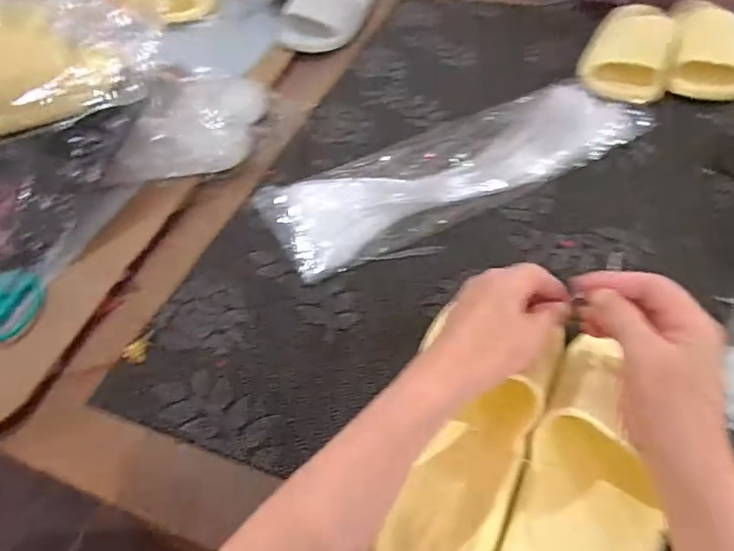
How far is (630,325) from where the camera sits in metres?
0.330

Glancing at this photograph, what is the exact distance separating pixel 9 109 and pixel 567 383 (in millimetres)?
580

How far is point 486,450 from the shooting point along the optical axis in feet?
1.280

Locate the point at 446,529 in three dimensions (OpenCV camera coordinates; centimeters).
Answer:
(5.5, 17.5, 35.7)

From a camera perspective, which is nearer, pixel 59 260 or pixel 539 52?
pixel 59 260

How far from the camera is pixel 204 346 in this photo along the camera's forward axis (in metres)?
0.483

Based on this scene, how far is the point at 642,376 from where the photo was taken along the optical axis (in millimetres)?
322

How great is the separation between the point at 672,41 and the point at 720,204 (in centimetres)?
27.6

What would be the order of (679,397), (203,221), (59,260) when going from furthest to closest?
(203,221) > (59,260) > (679,397)

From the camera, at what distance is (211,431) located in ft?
1.427

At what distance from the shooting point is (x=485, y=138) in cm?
64.6

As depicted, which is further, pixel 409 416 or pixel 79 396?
pixel 79 396

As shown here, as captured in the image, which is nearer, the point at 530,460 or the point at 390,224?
the point at 530,460

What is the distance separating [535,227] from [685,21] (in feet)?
1.349

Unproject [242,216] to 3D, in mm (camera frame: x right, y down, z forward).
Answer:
(-140, -67, 582)

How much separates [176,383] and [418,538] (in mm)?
249

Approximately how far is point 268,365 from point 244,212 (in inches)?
7.70

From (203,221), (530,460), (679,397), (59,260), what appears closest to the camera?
(679,397)

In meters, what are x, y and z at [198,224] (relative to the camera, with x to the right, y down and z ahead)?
(-0.198, -0.060, 0.611)

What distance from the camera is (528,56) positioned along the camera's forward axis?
805mm

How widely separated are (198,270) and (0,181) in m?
0.214

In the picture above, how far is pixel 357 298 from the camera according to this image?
1.647ft

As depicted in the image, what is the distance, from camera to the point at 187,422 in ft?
1.448
